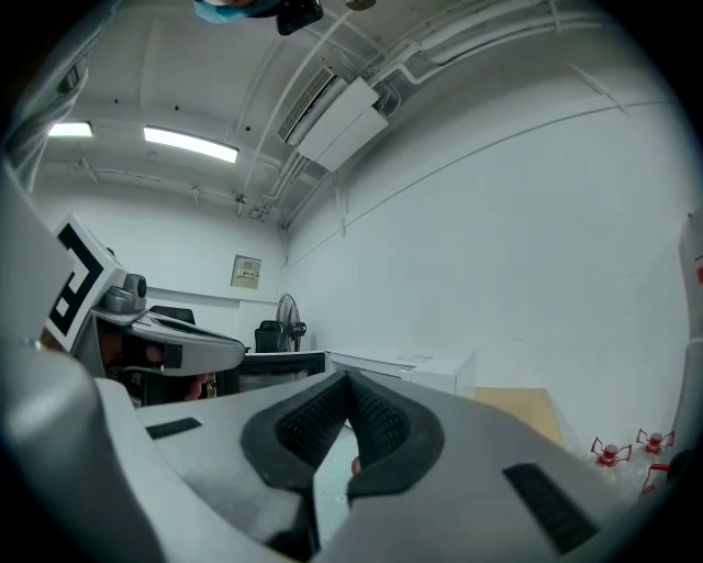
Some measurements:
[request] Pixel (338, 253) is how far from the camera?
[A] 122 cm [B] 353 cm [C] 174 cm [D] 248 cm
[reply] C
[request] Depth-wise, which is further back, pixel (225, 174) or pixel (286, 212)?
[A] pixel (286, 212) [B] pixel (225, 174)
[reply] A
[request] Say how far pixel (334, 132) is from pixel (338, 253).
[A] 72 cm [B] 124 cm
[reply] B
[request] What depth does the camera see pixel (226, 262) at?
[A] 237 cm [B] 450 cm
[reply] A
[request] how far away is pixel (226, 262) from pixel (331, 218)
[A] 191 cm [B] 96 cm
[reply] A
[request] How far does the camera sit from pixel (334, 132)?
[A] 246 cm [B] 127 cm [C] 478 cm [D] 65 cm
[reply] B
